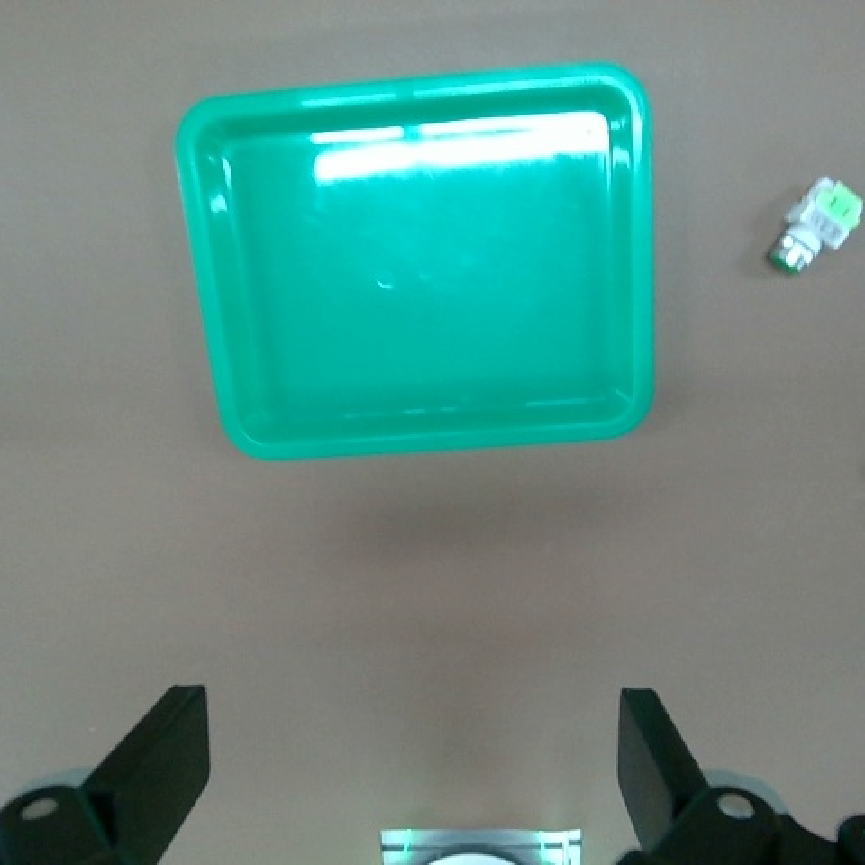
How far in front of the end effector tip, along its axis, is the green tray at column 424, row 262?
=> 38.2 cm
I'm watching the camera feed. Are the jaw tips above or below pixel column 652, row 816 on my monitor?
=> above
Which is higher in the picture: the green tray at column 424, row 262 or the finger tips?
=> the green tray at column 424, row 262
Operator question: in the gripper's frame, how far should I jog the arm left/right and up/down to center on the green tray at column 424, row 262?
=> left: 1.7 cm, up: 16.5 cm
